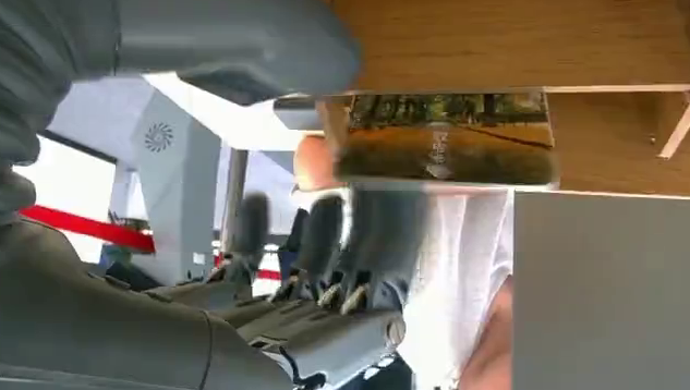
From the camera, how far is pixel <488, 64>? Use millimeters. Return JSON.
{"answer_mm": 132}
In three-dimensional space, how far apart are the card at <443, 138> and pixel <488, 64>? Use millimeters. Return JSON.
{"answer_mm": 26}
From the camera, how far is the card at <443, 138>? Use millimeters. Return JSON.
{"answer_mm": 125}
